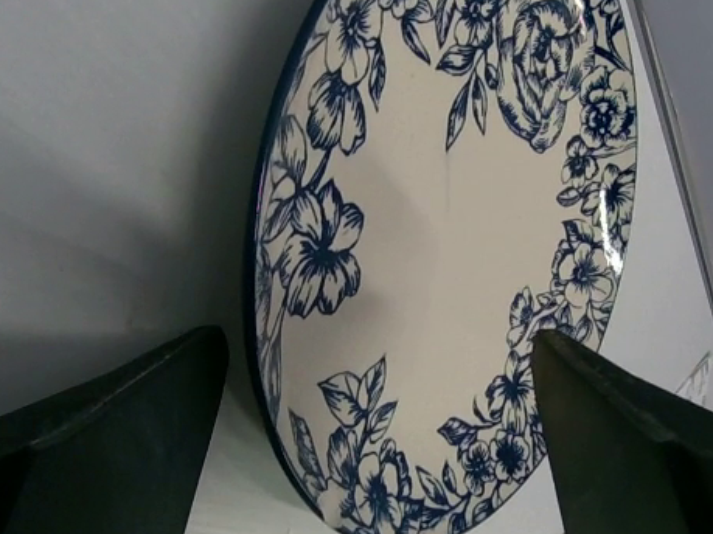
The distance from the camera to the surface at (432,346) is 20.8 cm.
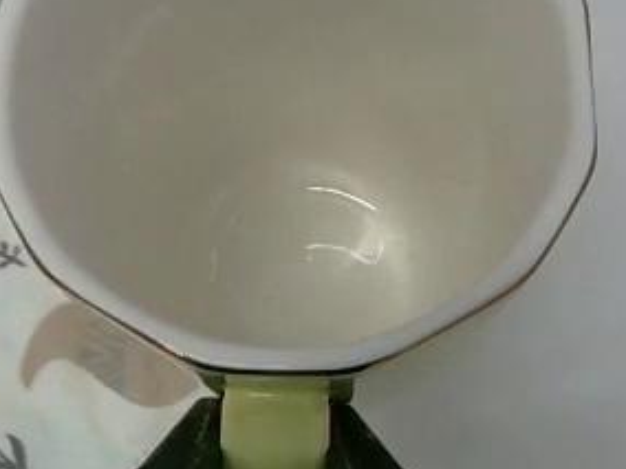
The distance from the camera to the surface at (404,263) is 17.1 cm.
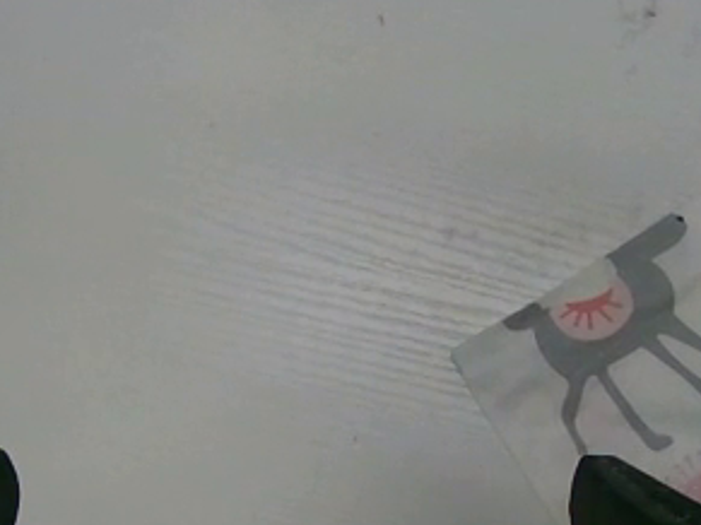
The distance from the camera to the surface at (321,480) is 33.0 cm.
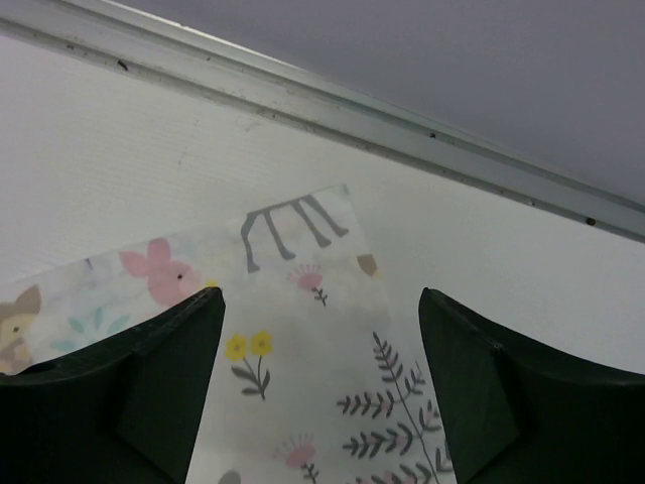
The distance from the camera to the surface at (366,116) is 29.0 cm.
